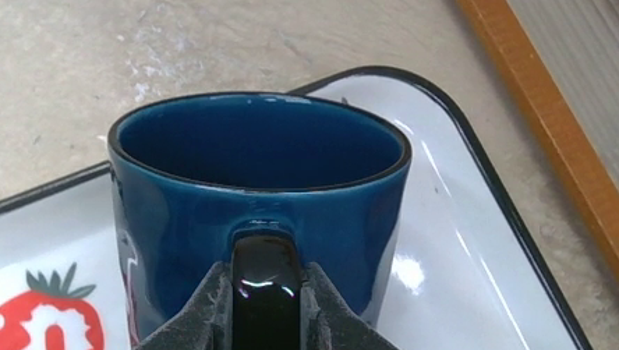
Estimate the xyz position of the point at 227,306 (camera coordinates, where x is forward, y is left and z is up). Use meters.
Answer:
(0.116, 0.016, -0.025)

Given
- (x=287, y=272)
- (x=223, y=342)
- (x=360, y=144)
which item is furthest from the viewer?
(x=360, y=144)

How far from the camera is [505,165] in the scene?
0.984 feet

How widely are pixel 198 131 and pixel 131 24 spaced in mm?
102

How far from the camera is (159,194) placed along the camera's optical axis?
0.503ft

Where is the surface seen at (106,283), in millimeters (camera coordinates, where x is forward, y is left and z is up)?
(236, 81, -44)

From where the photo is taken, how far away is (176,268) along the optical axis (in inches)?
6.18

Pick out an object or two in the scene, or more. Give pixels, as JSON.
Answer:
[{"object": "dark blue mug", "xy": [255, 190]}]

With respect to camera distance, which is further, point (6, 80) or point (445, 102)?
point (445, 102)

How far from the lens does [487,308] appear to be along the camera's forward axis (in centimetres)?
26.9

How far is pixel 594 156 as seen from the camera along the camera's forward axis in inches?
11.17

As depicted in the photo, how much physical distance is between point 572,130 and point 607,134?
0.141ft

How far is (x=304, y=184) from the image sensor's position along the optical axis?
8.34 inches

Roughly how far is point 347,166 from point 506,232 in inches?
4.15

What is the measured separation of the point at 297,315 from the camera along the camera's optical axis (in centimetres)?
12.5

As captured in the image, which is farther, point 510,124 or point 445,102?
point 510,124

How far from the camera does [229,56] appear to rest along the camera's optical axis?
0.283 m

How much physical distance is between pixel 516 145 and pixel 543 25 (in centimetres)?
6.8
